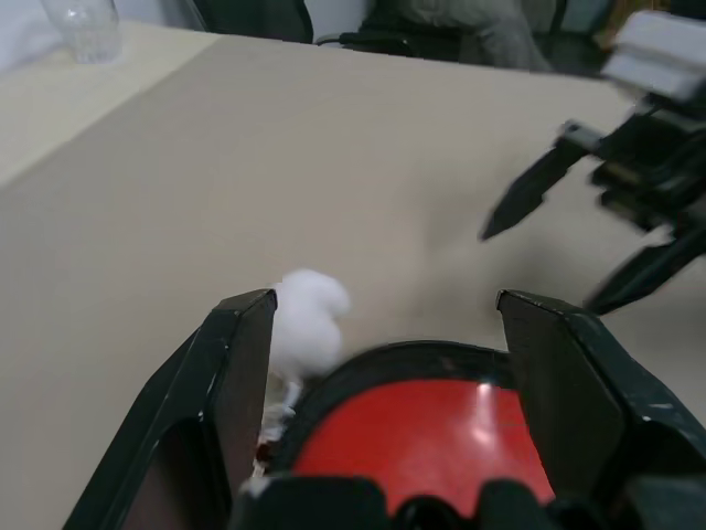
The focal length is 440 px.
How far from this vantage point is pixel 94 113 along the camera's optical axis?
485 mm

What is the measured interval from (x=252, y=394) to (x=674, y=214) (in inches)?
9.24

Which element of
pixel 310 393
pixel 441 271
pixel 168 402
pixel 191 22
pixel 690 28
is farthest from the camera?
pixel 191 22

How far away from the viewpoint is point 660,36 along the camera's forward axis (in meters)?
0.17

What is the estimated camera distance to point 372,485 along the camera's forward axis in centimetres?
5.3

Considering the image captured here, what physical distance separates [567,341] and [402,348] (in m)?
0.18

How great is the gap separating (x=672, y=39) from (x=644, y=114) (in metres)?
0.03

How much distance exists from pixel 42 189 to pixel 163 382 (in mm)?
408

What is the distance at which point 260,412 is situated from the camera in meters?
0.08

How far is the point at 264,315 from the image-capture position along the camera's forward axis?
3.53 inches

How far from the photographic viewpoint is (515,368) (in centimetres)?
9.5

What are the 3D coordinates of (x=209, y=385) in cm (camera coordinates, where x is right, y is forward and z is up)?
(-2.1, 6.2, -1.7)

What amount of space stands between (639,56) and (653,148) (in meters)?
0.04

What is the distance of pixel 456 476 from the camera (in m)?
0.21

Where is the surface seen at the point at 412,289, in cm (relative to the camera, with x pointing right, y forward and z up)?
(4.0, 29.7, -1.5)

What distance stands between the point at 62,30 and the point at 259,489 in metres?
0.75

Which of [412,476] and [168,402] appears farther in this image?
[412,476]

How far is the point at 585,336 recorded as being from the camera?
0.233 ft

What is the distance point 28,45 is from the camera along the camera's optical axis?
1.891 feet

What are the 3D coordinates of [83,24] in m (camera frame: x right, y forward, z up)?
(-0.364, 0.577, 0.329)

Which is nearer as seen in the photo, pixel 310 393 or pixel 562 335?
pixel 562 335

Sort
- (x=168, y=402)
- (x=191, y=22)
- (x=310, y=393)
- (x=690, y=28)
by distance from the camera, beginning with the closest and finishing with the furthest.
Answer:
(x=168, y=402) < (x=690, y=28) < (x=310, y=393) < (x=191, y=22)

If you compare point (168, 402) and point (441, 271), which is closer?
point (168, 402)
